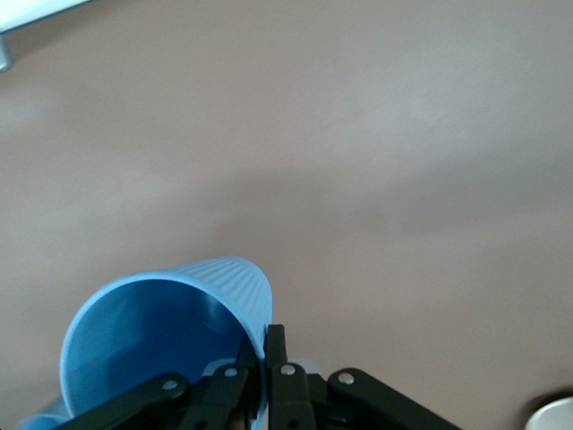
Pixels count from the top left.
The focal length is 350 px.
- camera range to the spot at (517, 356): 43 cm
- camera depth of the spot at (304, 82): 40 cm
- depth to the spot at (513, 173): 39 cm
